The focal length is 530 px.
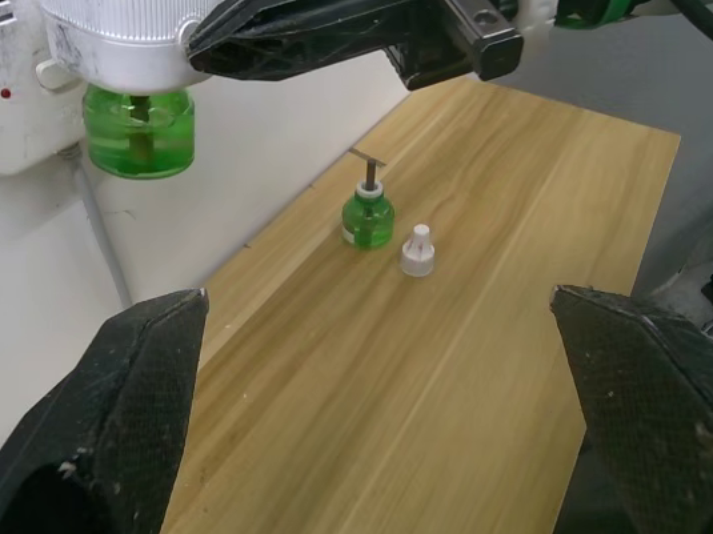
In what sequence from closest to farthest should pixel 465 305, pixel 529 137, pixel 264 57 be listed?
pixel 264 57
pixel 465 305
pixel 529 137

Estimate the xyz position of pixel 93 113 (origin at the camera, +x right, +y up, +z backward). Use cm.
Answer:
(-9.0, 5.2, -17.5)

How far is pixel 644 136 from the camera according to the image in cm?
58.4

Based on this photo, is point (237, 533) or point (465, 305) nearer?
point (237, 533)

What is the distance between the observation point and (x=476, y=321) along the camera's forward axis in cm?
41.2

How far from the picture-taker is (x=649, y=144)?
1.875 feet

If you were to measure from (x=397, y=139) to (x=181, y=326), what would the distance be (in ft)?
1.69

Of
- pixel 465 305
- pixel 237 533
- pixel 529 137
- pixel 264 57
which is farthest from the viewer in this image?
pixel 529 137

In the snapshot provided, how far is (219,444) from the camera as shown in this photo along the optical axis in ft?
1.13

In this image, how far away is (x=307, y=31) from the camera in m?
0.17

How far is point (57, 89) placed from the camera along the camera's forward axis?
20.6 cm

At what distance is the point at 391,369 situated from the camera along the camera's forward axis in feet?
1.26

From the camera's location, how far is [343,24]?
170 mm

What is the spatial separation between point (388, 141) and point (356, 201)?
145 mm

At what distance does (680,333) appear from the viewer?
76mm

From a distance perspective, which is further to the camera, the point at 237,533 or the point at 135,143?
the point at 237,533

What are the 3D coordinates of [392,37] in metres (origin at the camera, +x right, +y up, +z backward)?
(0.012, 0.080, -0.184)

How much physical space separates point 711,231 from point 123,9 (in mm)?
1045

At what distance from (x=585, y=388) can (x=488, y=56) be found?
0.11 meters

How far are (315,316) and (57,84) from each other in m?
0.25

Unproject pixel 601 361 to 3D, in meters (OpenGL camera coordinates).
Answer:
(0.040, -0.016, -0.088)

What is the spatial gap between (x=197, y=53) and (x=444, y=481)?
282 mm
